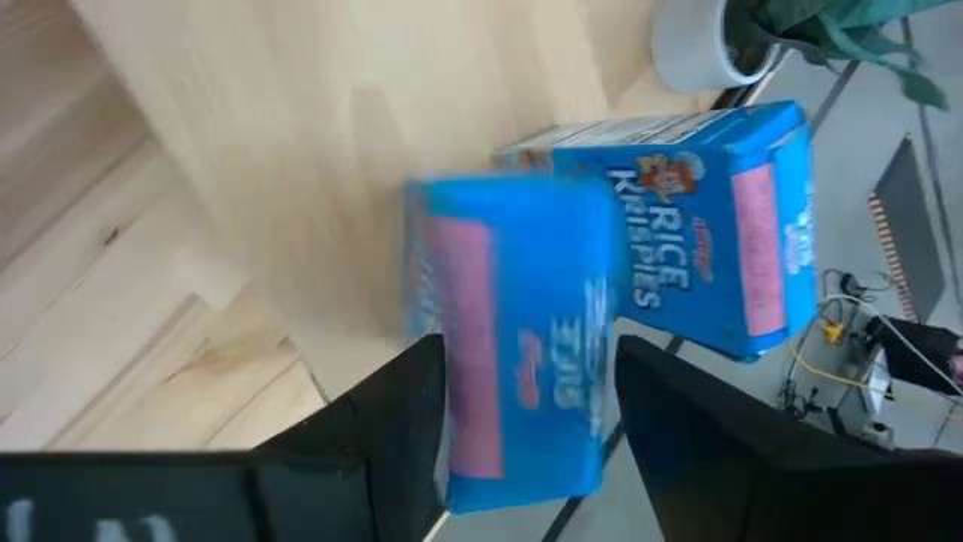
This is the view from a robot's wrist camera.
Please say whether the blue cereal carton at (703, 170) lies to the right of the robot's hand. yes
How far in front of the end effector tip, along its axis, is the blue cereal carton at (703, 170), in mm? 45
